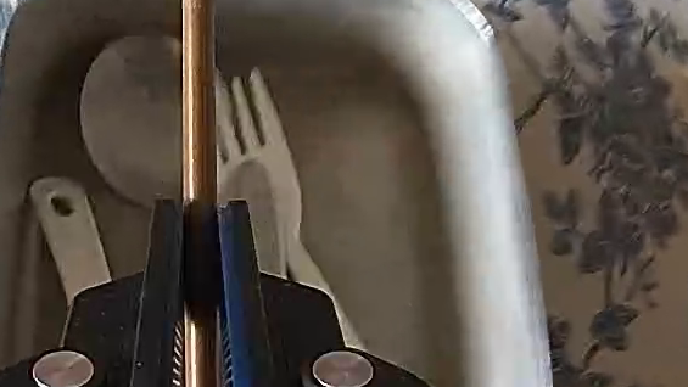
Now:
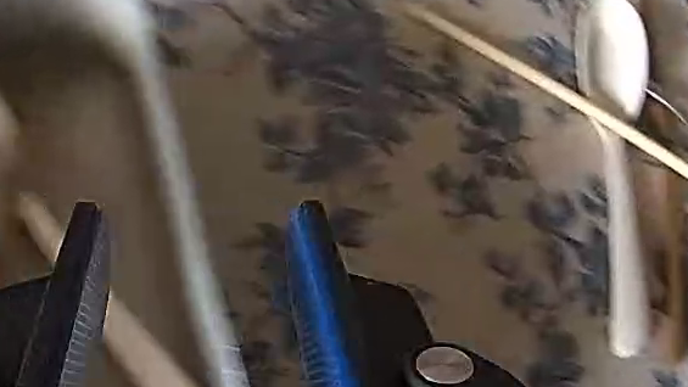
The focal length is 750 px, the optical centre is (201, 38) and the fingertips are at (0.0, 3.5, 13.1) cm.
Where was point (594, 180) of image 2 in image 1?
out of view
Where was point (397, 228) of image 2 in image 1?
[657, 332]
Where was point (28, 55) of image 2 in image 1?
[309, 70]
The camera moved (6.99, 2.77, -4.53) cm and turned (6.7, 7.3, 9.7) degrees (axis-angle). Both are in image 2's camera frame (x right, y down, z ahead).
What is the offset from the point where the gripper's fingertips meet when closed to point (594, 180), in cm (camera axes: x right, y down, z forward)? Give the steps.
Same point in image 1: out of view, so can't triangulate
Depth ≈ 26.0 cm
Right of the camera ≈ 15.3 cm
Down from the camera ≈ 5.5 cm
From the fingertips = (right, down, depth) - fingertips = (15.3, 5.5, 26.0) - (0.0, 3.5, 13.1) = (15.3, 2.0, 12.9) cm
Between the fingers? no
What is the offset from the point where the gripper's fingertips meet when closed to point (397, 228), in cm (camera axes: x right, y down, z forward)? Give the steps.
Same point in image 1: (657, 332)
Lens distortion: too large to triangulate
Depth ≈ 24.5 cm
Right of the camera ≈ 6.7 cm
Down from the camera ≈ 6.5 cm
From the fingertips = (right, down, depth) - fingertips = (6.7, 6.5, 24.5) - (0.0, 3.5, 13.1) = (6.7, 3.0, 11.4) cm
Between the fingers? no
